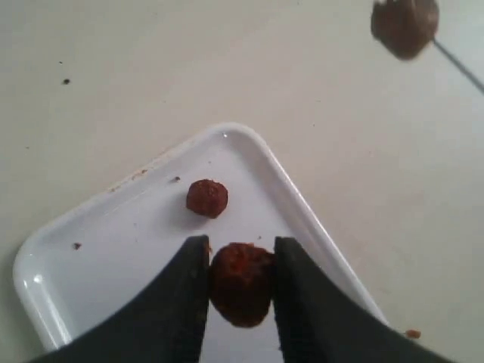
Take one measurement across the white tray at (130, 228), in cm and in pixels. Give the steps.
Physical size ≈ 20.4 cm
Edge pixels: (22, 246), (318, 221)
Size in pixels = sqrt((318 - 22)^2 + (246 - 221)^2) = 297 px
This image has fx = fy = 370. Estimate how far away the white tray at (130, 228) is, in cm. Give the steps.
Depth = focal length * physical size / size in pixels = 370 * 20.4 / 297 = 25.4 cm
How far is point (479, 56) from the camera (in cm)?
31.6
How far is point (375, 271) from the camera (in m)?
0.273
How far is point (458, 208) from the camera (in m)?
0.288
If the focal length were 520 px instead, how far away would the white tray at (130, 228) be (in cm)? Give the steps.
Depth = focal length * physical size / size in pixels = 520 * 20.4 / 297 = 35.7 cm
